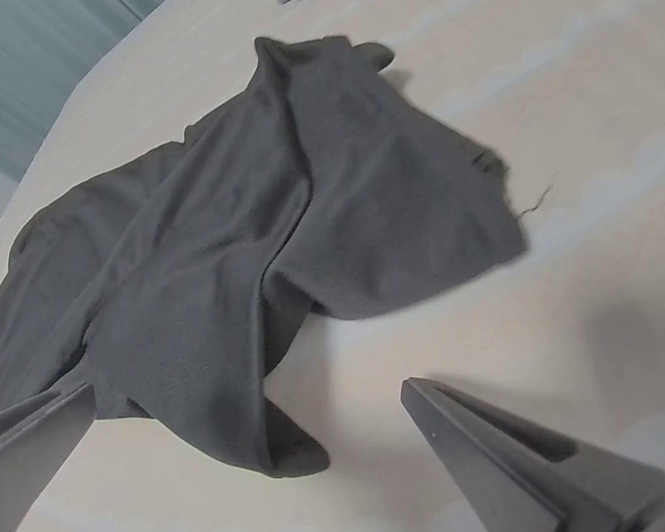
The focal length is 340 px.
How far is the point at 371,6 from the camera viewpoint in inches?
8.59

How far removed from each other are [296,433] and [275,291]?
5.5 centimetres

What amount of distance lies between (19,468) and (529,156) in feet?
0.619

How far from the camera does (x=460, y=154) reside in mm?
133

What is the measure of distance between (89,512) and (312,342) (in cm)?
17.0

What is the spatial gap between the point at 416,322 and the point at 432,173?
0.194 ft

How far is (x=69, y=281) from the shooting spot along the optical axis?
23.7 cm

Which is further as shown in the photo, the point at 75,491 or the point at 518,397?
the point at 75,491

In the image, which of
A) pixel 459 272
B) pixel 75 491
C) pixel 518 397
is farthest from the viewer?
pixel 75 491

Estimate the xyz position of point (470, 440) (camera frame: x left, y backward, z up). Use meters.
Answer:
(-0.032, -0.071, -0.038)

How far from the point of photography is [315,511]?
4.26 inches

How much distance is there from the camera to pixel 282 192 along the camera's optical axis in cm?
15.5

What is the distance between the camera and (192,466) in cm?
13.3

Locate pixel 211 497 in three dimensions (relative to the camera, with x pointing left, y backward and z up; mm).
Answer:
(45, -123, -100)

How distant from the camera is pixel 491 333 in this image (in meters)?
0.112

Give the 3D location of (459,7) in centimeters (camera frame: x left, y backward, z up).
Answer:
(-9.0, -17.7, 15.6)

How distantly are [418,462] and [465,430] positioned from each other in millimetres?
40

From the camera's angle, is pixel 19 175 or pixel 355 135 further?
pixel 19 175

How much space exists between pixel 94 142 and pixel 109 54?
0.866 meters

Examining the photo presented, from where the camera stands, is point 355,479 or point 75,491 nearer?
point 355,479

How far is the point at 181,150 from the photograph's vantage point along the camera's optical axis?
0.227m

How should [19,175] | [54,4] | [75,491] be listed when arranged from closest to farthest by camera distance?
[75,491], [54,4], [19,175]

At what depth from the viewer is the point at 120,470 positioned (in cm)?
14.5
